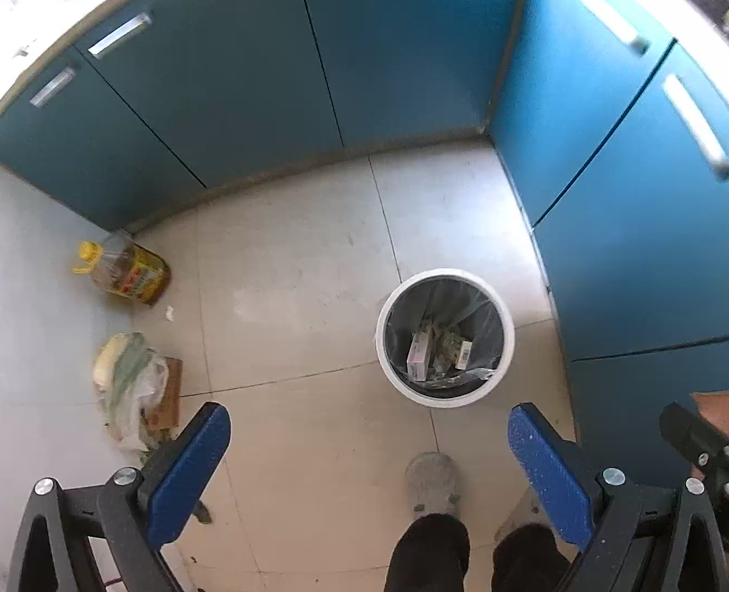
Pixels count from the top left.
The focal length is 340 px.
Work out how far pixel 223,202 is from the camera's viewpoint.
About 37.6 inches.
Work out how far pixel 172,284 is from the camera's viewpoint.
About 35.7 inches.
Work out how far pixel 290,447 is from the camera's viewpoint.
About 30.7 inches.
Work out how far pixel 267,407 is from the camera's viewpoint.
About 31.8 inches.
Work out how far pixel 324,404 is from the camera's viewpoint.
About 31.6 inches.
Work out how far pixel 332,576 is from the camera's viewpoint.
About 26.9 inches.
